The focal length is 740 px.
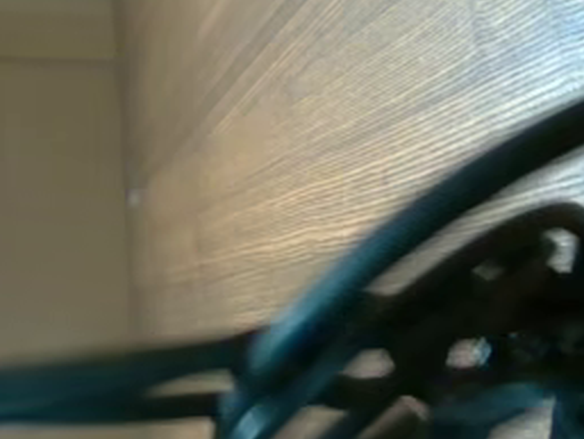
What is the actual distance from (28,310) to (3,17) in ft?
1.077

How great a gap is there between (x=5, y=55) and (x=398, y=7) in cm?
61.1

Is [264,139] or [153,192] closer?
[264,139]

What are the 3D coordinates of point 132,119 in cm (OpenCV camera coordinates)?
(-17.6, -11.1, 80.1)

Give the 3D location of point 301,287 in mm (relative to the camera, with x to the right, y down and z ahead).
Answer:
(5, 38, 429)

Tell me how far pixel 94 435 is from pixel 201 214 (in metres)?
0.333

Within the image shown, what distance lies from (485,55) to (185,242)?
1.343 ft

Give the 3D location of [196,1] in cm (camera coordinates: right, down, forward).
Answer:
(-7.7, -17.5, 57.6)

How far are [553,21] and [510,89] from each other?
3.0 cm

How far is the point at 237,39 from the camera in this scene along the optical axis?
49.7 cm

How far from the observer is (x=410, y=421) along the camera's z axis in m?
0.093

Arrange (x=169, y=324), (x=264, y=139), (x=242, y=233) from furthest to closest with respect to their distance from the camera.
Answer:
1. (x=169, y=324)
2. (x=242, y=233)
3. (x=264, y=139)

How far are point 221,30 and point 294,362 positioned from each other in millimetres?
466

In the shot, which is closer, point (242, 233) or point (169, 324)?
point (242, 233)

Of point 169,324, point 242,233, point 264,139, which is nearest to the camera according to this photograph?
point 264,139

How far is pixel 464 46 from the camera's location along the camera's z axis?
0.922ft

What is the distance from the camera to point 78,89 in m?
0.827

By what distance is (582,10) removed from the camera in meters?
0.229

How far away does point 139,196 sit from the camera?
30.80 inches

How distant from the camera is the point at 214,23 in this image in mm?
539

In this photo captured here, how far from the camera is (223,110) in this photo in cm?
52.9

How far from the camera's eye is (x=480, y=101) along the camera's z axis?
0.904 ft
